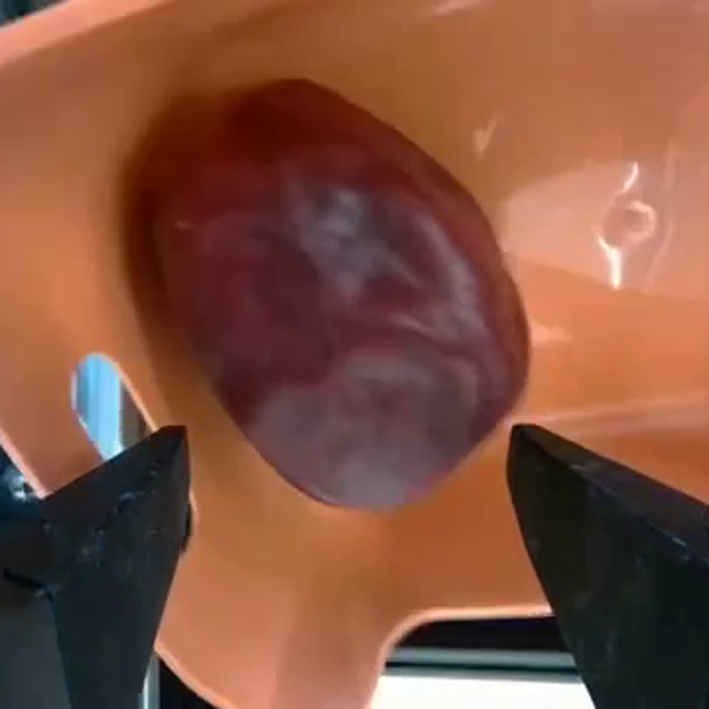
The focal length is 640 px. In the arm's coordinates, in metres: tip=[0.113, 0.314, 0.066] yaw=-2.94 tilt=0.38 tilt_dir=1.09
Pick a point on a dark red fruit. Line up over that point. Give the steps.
Dark red fruit: pixel (337, 316)
Spot straight below the gripper: (374, 387)
Error right in the image ≈ -0.008 m
Error up in the image ≈ 0.014 m
Image right, in the arm's axes = (cos(yaw), sin(yaw)) = (cos(-2.94), sin(-2.94)) = (-0.980, -0.200)
Image up, in the arm's axes = (-sin(yaw), cos(yaw)) = (0.200, -0.980)
Move = error right · image right + error up · image up = -0.008 · (-0.980, -0.200) + 0.014 · (0.200, -0.980) = (0.011, -0.012) m
Goal = tip + move = (0.113, 0.314) + (0.011, -0.012) = (0.124, 0.302) m
Length of the move = √(0.011² + (-0.012)²) = 0.016 m
Lined up already (within 0.02 m)? 0.016 < 0.02, so yes
